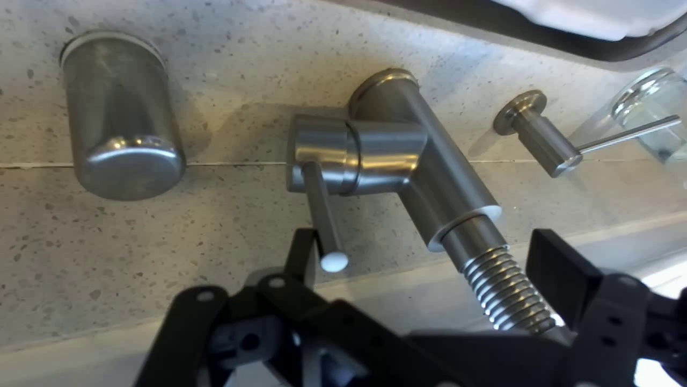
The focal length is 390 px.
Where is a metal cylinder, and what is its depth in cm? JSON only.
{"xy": [126, 117], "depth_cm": 16.0}
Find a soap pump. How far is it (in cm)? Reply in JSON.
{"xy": [545, 140], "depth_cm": 34.1}
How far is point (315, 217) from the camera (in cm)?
16.9
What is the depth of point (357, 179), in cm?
21.3
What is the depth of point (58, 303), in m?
0.182
